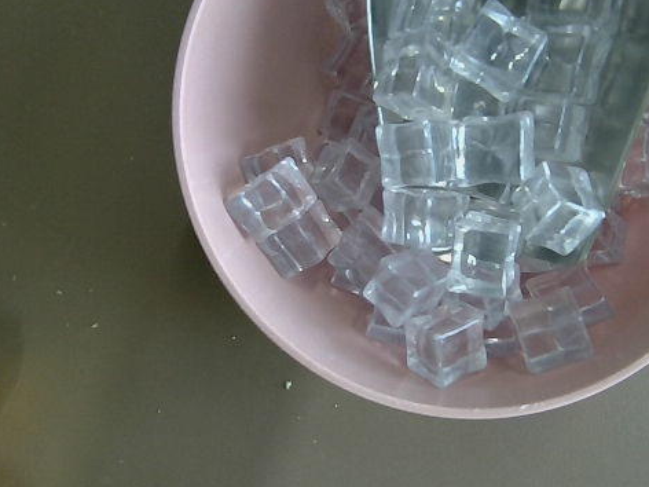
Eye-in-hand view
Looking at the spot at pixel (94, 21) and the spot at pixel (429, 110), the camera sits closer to the spot at pixel (429, 110).
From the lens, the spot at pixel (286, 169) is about 24.1 centimeters away.
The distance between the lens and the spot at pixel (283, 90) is 27.2 centimeters.
